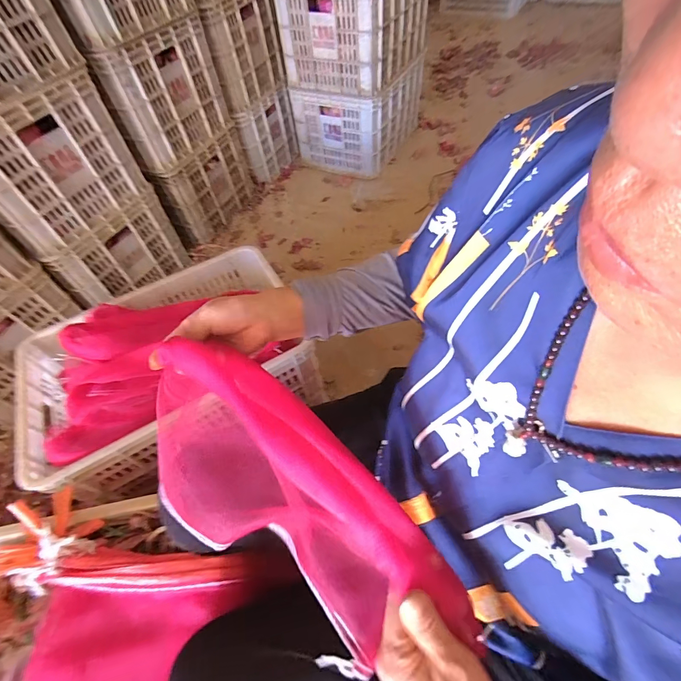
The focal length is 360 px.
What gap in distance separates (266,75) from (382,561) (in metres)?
1.502

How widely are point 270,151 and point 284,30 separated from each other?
1.248 ft

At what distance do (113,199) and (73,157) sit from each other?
0.122 meters

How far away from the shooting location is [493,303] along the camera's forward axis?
24.4cm

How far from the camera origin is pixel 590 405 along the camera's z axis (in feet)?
0.635

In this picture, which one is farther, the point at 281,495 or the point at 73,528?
the point at 73,528

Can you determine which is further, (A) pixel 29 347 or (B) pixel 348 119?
(B) pixel 348 119

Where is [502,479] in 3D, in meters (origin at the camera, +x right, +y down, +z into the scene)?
(0.118, 0.102, 0.264)

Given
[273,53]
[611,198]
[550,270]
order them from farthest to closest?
[273,53] → [550,270] → [611,198]

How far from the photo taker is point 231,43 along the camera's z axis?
3.685 ft

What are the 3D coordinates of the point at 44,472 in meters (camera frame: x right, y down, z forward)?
(-0.490, 0.219, 0.597)

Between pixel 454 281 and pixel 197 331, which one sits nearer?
pixel 454 281

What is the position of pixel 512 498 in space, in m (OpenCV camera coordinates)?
(0.122, 0.112, 0.256)

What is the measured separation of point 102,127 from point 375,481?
1053 millimetres

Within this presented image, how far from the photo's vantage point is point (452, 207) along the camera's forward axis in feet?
1.001

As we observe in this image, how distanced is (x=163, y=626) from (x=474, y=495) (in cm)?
42.6

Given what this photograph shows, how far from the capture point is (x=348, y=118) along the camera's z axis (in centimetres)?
126.3

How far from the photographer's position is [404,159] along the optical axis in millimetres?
1489

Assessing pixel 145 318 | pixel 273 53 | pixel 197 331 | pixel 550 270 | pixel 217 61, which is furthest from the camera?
pixel 273 53

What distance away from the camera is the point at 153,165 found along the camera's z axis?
1.027 m

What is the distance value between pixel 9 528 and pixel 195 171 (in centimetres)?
99.5

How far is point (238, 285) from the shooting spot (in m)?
0.910

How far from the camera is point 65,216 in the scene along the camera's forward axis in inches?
34.71
